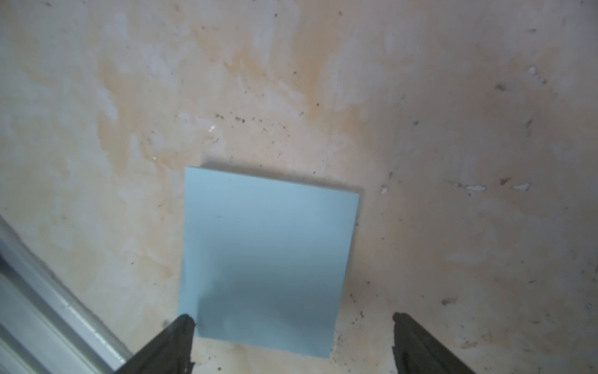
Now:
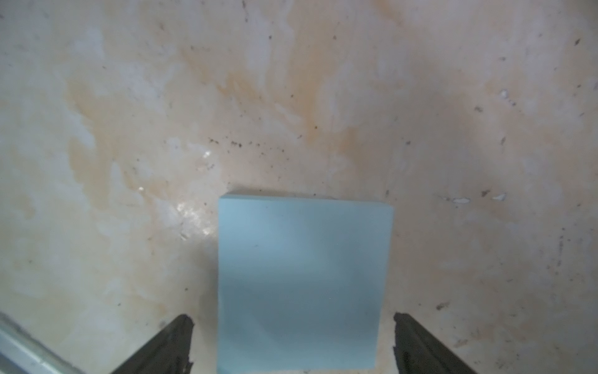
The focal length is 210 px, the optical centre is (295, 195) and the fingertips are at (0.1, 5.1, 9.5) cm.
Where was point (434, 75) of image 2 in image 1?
[449, 50]
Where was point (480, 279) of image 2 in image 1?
[494, 276]
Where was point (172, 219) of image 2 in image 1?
[179, 189]
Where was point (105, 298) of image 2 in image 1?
[121, 256]
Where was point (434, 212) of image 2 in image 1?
[443, 198]
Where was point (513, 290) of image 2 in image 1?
[535, 293]
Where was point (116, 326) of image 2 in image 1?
[129, 282]
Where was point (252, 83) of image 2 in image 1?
[256, 60]
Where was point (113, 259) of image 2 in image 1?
[129, 221]
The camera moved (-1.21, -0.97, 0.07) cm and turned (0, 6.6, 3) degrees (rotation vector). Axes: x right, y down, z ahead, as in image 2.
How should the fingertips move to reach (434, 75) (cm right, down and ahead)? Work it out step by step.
Match in image 1: (449, 50)
Lens distortion: small
Without the rotation = (449, 50) rotated by (0, -6.6, -3) degrees = (408, 53)
Shift in x = 408 − 434 = -26 px
Pixels from centre = 408 − 295 = 113 px
Depth = (focal length × move right − pixels from centre × move ahead) / shift = (210 × (-1.21) − 113 × 0.07) / (-26) = (-254.1 − 7.91) / (-26) = -262.01 / (-26) = 10.1 cm
Right of the camera ≈ 6.7 cm
Down from the camera ≈ -5.4 cm
From the fingertips = (right, down, depth) − fingertips = (6.7, -5.4, 10.1) − (0.1, 5.1, 9.5) = (6.6, -10.5, 0.6) cm
Between the fingers? no
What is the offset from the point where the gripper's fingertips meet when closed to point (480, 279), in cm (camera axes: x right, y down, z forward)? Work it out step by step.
Match in image 1: (494, 276)
Lens distortion: small
Without the rotation = (494, 276) rotated by (0, -6.6, -3) degrees = (456, 259)
Shift in x = 456 − 480 = -24 px
Pixels from centre = 456 − 295 = 161 px
Depth = (focal length × move right − pixels from centre × move ahead) / shift = (210 × (-1.21) − 161 × 0.07) / (-24) = (-254.1 − 11.27) / (-24) = -265.37 / (-24) = 11.1 cm
Right of the camera ≈ 9.8 cm
Down from the camera ≈ 4.1 cm
From the fingertips = (right, down, depth) − fingertips = (9.8, 4.1, 11.1) − (0.1, 5.1, 9.5) = (9.7, -1.0, 1.6) cm
Between the fingers? no
